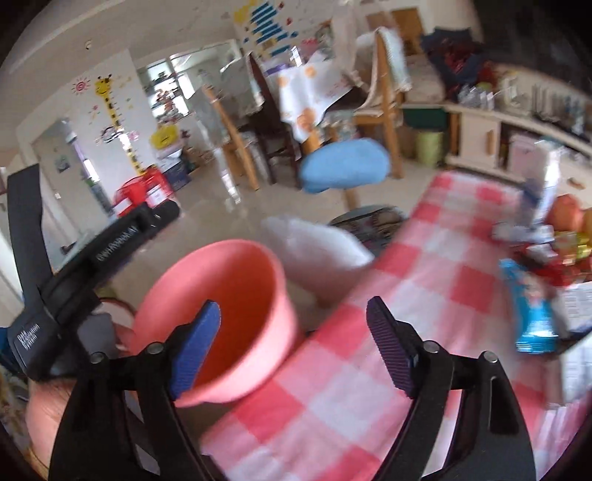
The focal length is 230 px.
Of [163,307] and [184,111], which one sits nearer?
[163,307]

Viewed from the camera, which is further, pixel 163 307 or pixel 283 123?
pixel 283 123

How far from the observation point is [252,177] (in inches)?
65.20

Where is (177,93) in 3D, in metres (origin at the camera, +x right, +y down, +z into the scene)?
(-2.035, -2.636, 3.010)

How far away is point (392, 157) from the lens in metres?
1.193

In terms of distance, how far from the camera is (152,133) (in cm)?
243.1

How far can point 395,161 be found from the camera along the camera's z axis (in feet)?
3.932

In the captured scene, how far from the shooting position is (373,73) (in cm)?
88.4

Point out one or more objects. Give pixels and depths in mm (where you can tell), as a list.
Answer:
- blue snack wrapper (533,315)
- blue-cushioned stool (344,170): 593 mm
- carton (548,181)
- red-and-white checked tablecloth (426,266): 240 mm
- bucket (226,315)

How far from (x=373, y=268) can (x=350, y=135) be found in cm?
144.4

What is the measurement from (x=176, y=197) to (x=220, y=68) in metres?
3.208

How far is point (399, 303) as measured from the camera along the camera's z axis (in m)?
0.218

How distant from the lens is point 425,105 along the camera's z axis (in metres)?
1.020

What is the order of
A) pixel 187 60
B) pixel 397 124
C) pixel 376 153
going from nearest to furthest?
pixel 376 153
pixel 397 124
pixel 187 60

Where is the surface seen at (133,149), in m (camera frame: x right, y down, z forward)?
(-2.128, -1.229, 2.303)

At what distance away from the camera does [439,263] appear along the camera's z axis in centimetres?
23.6

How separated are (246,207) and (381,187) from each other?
0.923 meters

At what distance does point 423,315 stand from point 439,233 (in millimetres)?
135
